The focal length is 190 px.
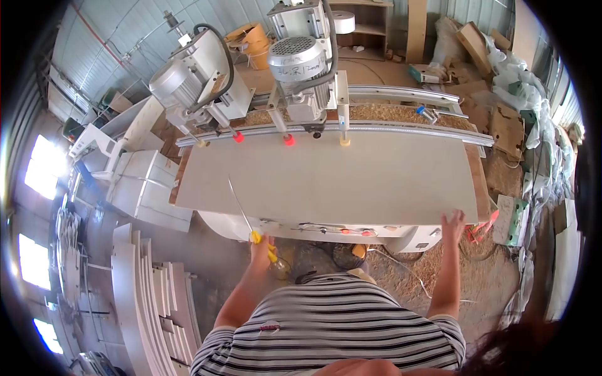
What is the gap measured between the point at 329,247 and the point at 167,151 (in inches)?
87.90

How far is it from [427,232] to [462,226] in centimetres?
21.9

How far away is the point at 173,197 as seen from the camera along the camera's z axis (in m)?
0.845

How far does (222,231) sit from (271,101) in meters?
0.686

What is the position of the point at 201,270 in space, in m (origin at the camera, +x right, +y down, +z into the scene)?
(-0.875, 0.758, 1.485)

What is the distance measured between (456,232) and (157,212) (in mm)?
1816

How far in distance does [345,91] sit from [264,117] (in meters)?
0.457

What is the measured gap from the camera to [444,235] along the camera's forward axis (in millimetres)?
450

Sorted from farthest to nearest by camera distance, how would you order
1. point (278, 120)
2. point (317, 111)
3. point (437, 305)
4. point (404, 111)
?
1. point (404, 111)
2. point (278, 120)
3. point (317, 111)
4. point (437, 305)

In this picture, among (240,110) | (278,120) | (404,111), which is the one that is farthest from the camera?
(240,110)

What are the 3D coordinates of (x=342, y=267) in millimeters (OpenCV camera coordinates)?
(317, 555, 1245)

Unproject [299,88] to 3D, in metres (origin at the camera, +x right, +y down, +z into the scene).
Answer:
(0.006, -0.250, 0.440)

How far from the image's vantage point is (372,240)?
1.072m

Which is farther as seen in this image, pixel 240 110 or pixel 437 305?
pixel 240 110

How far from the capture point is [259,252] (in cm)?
57.3

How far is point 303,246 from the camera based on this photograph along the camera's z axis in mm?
1366

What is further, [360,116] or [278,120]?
[360,116]

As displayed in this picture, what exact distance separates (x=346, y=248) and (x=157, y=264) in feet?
4.786

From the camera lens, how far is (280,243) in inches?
55.20

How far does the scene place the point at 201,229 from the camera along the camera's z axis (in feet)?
5.247

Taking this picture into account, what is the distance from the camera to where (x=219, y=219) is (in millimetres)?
886

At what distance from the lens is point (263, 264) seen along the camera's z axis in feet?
1.766

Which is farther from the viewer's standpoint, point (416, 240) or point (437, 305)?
point (416, 240)
